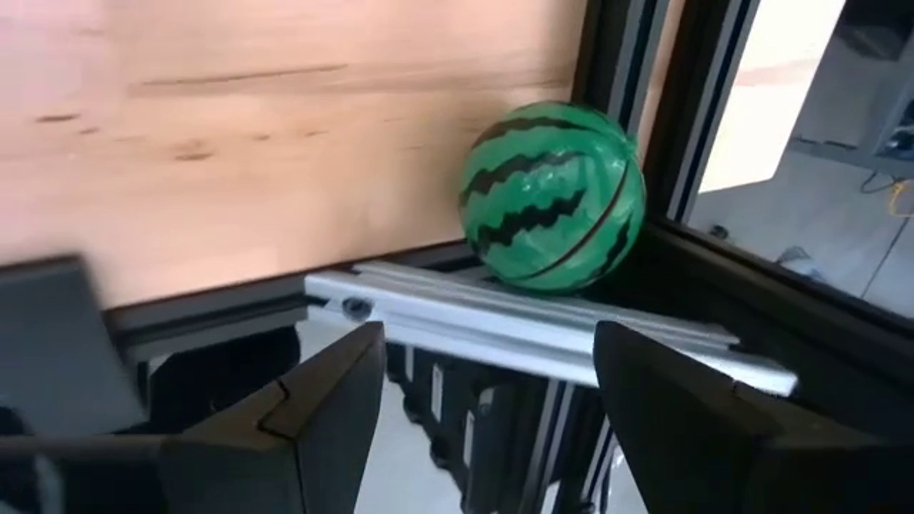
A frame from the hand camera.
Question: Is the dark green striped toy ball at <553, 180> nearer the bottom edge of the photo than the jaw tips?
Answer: no

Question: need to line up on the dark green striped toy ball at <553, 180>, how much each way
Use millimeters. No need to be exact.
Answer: 17 mm right; 32 mm up

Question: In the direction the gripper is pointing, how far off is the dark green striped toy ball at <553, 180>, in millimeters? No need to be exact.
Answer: 31 mm

